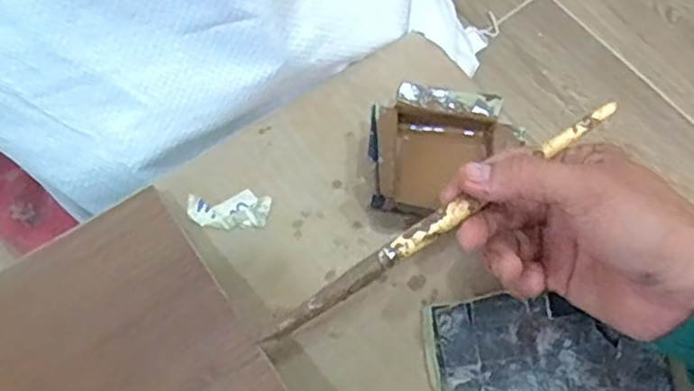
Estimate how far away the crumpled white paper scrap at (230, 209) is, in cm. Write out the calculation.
Edge pixels: (187, 213), (271, 207)
Physical size parallel to the image plane ~ 5.0 cm
Size in pixels = sqrt((271 - 187)**2 + (213 - 207)**2) = 84 px
Focal length ~ 670 px
Depth = focal length * physical size / size in pixels = 670 * 5.0 / 84 = 39.9 cm
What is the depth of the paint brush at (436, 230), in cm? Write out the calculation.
Edge pixels: (263, 338), (616, 108)
Physical size parallel to the image plane ~ 20.3 cm
Size in pixels = sqrt((616 - 263)**2 + (338 - 108)**2) = 421 px
Depth = focal length * physical size / size in pixels = 670 * 20.3 / 421 = 32.3 cm
